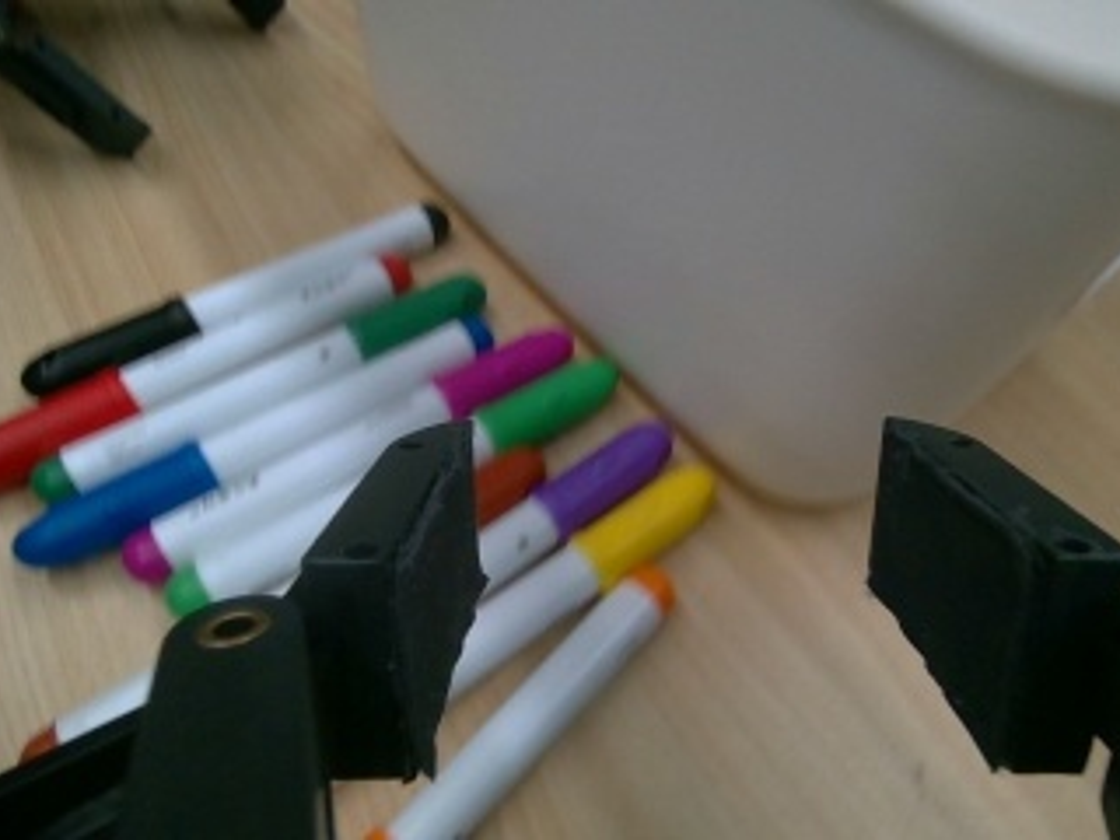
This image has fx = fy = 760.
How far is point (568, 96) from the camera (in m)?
0.184
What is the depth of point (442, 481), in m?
0.086
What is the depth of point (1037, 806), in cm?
19.5
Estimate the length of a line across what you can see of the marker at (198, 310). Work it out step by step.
Actual size ≈ 13.2 cm
Opposite edges: (24, 376), (446, 217)
Size in pixels = √((446 − 24)² + (376 − 217)²) = 451 px
